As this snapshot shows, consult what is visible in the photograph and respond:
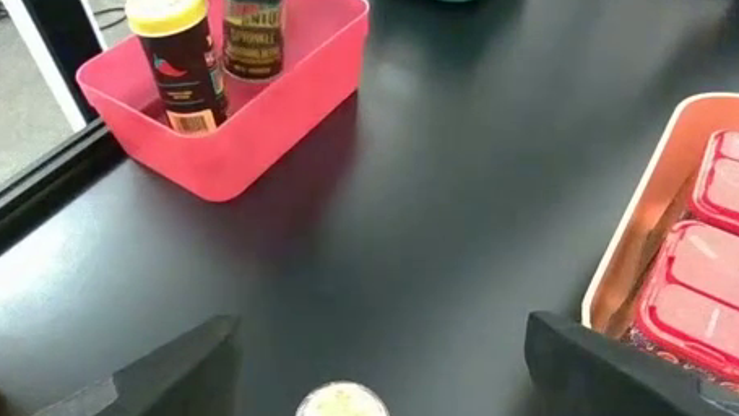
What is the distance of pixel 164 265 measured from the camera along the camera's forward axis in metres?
0.32

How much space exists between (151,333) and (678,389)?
0.910 ft

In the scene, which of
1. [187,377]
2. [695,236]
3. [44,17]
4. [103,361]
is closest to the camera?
[187,377]

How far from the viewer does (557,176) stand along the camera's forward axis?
37.1 cm

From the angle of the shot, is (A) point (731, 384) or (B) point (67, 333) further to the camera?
(B) point (67, 333)

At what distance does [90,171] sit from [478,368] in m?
0.30

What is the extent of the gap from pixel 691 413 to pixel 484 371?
22.0 centimetres

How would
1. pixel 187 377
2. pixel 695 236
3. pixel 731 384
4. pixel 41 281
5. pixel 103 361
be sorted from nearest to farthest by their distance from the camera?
1. pixel 187 377
2. pixel 731 384
3. pixel 695 236
4. pixel 103 361
5. pixel 41 281

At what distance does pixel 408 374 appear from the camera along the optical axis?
27.4 cm

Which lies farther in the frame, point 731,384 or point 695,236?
point 695,236

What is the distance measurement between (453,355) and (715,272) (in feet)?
0.41

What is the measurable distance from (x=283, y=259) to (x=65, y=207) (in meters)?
0.16

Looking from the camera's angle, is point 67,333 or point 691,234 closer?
point 691,234

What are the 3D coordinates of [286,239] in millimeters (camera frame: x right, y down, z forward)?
(-53, 21, 334)

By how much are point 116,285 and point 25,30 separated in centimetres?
115.6

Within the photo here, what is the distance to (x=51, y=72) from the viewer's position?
1250 millimetres

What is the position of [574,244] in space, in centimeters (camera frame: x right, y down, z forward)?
(12.6, 2.3, 33.1)

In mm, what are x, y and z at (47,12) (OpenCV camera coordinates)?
(-720, -438, 1156)

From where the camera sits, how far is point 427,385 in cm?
27.0

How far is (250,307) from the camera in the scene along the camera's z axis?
0.30 m

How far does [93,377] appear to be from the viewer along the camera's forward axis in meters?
0.27

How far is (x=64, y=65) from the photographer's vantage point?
48.82 inches

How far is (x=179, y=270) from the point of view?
31.8 cm
